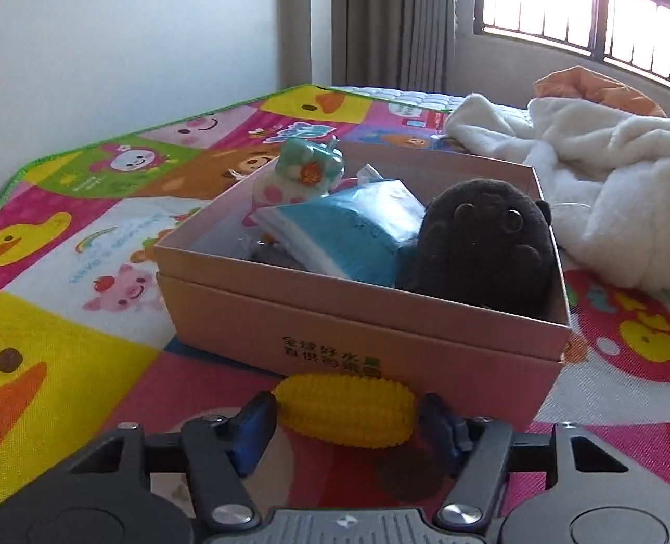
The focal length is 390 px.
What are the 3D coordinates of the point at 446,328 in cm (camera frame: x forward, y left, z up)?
(14.1, -4.2, -2.1)

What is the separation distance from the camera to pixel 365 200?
0.714ft

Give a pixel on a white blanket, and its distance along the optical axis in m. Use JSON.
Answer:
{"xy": [628, 181], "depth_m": 0.268}

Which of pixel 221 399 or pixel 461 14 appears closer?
pixel 221 399

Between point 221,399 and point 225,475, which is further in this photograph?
point 221,399

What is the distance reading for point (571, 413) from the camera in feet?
0.536

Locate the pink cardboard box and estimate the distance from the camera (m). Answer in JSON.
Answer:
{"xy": [342, 332], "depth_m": 0.160}

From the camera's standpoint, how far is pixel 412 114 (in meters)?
0.730

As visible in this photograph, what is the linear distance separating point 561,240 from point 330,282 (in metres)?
0.241

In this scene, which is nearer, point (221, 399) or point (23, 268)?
point (221, 399)

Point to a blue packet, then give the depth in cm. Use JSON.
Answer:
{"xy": [357, 228], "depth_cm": 19.8}

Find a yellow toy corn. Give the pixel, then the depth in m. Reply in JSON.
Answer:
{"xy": [347, 408], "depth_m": 0.144}

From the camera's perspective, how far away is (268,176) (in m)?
0.223

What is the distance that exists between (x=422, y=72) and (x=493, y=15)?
56.6cm

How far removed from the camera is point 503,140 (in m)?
0.489

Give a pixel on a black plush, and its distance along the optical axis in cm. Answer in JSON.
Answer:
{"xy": [487, 239], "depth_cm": 15.6}

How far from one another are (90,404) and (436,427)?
0.590 feet

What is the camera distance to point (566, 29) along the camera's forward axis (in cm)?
148.3

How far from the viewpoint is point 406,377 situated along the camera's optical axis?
0.530 feet

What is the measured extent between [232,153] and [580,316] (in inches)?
17.81

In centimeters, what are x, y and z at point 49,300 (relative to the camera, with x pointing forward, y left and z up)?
(24.3, 22.5, -1.6)

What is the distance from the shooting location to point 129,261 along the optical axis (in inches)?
11.27
